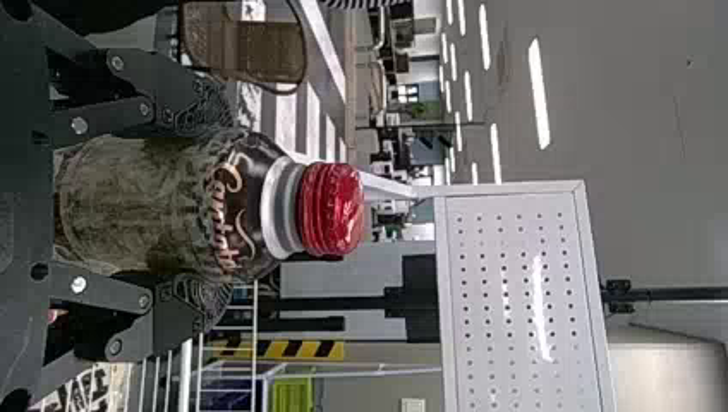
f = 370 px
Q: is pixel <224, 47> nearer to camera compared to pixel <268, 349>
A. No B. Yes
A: B
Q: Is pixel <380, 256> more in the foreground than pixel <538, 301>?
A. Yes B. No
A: B
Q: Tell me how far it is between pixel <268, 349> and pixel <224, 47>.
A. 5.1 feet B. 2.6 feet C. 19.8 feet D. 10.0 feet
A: A
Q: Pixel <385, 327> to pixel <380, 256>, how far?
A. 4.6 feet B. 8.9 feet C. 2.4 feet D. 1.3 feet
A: D
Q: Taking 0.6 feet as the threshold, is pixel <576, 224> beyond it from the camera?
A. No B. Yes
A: B
